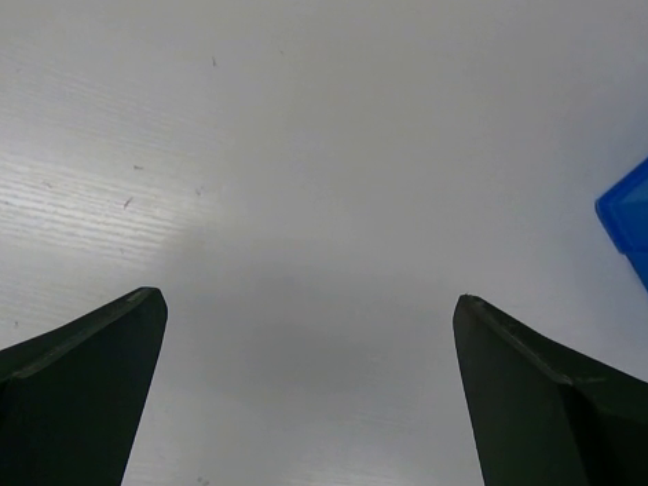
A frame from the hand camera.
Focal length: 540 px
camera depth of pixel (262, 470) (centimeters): 40.8
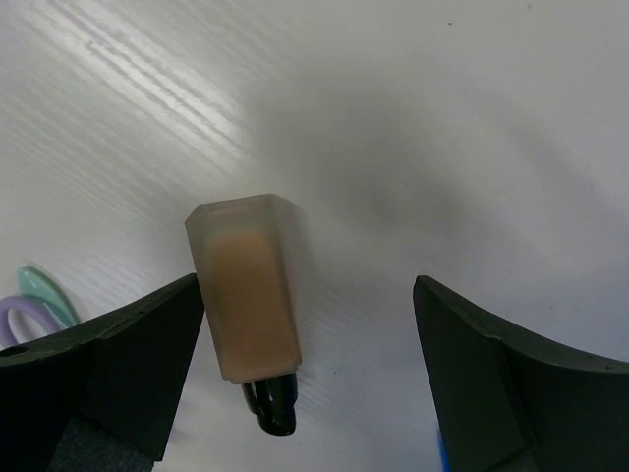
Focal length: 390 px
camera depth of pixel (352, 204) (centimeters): 16.5
